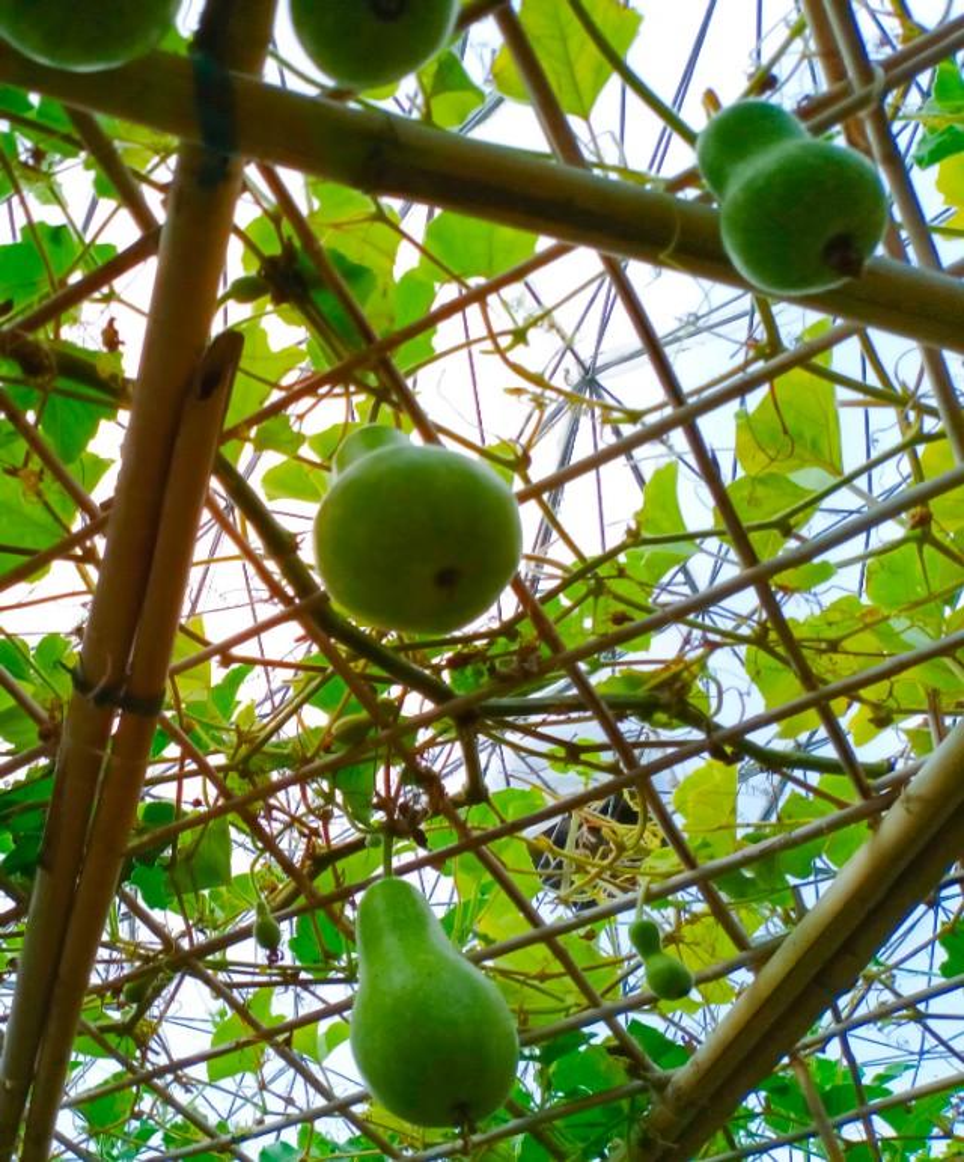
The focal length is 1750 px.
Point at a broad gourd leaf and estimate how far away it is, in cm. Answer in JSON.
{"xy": [767, 508], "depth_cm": 189.6}
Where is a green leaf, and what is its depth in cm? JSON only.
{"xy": [660, 525], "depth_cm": 194.7}
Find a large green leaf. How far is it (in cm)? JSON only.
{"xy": [473, 247], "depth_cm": 170.2}
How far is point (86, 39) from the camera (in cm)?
115.2
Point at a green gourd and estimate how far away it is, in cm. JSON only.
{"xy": [427, 1015], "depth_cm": 157.5}
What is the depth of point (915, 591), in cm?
198.0
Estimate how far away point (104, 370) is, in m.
1.639
